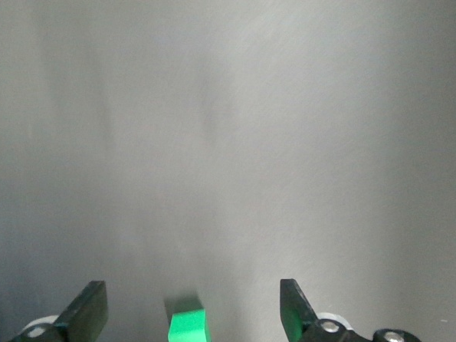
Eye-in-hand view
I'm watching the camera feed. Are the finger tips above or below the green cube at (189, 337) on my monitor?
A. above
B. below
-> A.
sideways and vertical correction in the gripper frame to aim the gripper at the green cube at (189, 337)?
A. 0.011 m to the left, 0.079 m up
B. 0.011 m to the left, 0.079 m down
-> B.
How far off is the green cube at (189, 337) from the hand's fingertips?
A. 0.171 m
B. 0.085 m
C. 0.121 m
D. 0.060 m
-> C.
